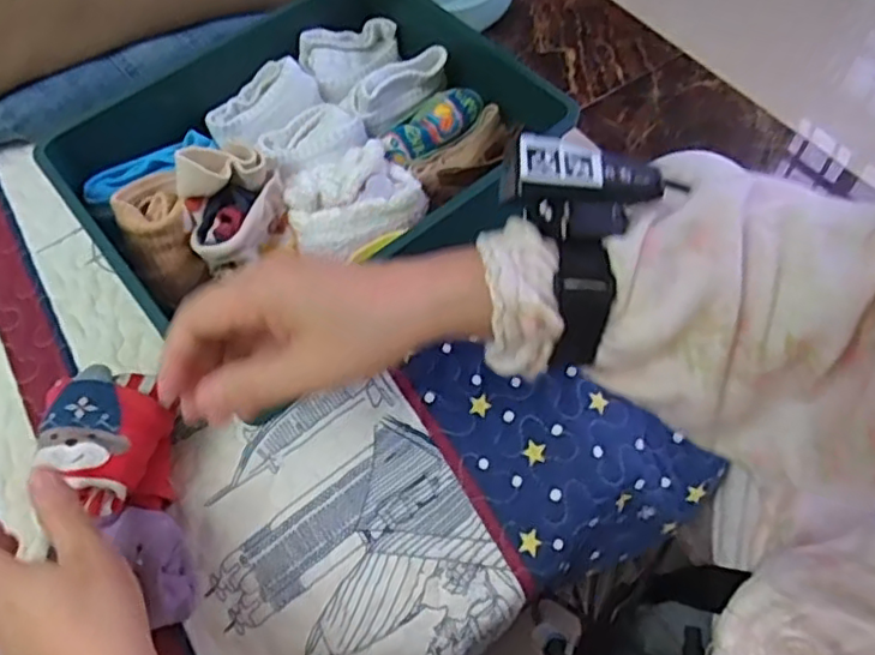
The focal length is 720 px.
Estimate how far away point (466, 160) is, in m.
0.508
